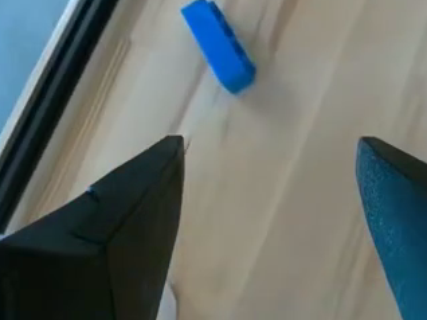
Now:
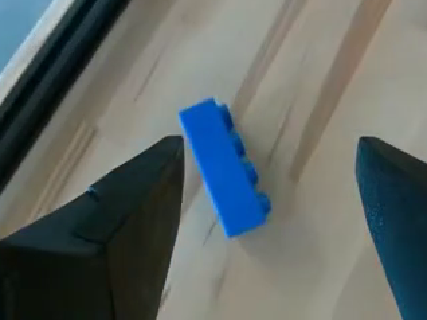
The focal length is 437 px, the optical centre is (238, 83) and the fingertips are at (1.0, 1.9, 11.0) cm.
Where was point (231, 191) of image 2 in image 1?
[225, 62]
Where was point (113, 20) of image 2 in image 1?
out of view
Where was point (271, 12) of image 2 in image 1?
out of view
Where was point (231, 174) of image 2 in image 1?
[224, 50]
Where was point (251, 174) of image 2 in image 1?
[238, 48]
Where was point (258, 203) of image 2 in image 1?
[245, 68]
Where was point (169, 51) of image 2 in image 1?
out of view
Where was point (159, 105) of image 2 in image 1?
[172, 19]
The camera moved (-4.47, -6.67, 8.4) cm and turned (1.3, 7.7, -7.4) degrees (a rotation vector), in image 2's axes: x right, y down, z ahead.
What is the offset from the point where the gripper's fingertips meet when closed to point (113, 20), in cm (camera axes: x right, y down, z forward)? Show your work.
Same point in image 1: out of view, so can't triangulate
Estimated depth ≈ 26.5 cm
Right of the camera = (x − centre x) × depth / focal length = (113 − 238) × 26.5 / 437 = -7.6 cm
Down from the camera = (y − centre y) × depth / focal length = (20 − 83) × 26.5 / 437 = -3.8 cm
Offset = (right, down, depth) − fingertips = (-7.6, -3.8, 26.5) − (1.0, 1.9, 11.0) = (-8.6, -5.7, 15.5) cm
Between the fingers? no
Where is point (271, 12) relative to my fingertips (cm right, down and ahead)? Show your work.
Same point in image 1: out of view, so can't triangulate
Estimated depth ≈ 26.2 cm
Right of the camera = (x − centre x) × depth / focal length = (271 − 238) × 26.2 / 437 = 2.0 cm
Down from the camera = (y − centre y) × depth / focal length = (12 − 83) × 26.2 / 437 = -4.3 cm
Offset = (right, down, depth) − fingertips = (2.0, -4.3, 26.2) − (1.0, 1.9, 11.0) = (1.0, -6.2, 15.2) cm
Between the fingers? no
